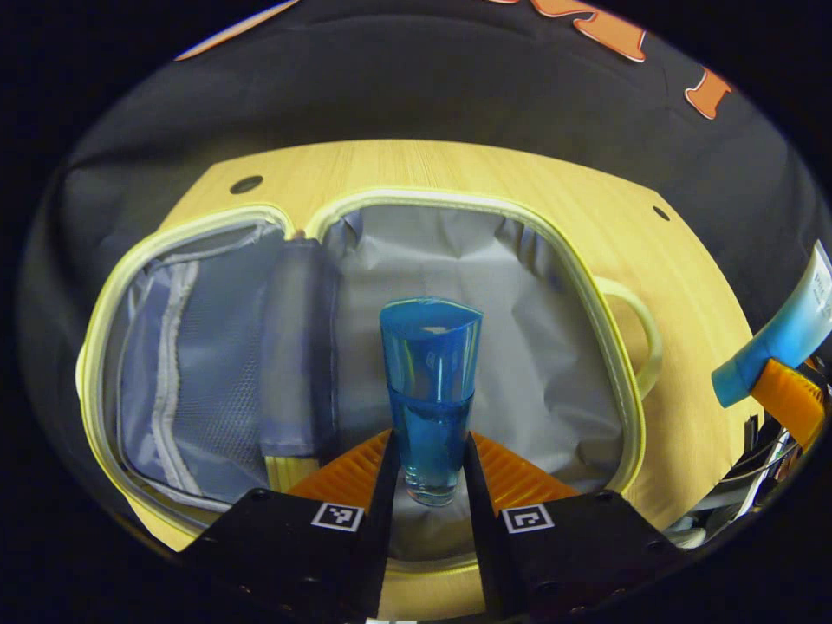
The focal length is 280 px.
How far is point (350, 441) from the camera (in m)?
0.177
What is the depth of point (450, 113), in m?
0.374
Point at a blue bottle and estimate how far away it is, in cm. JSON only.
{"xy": [423, 430], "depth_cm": 11.8}
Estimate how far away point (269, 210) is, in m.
0.212
